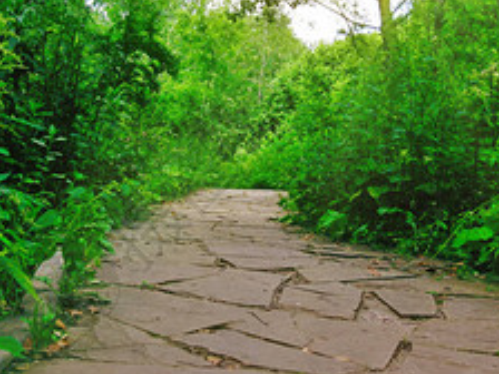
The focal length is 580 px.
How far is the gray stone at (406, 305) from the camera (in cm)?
326.2
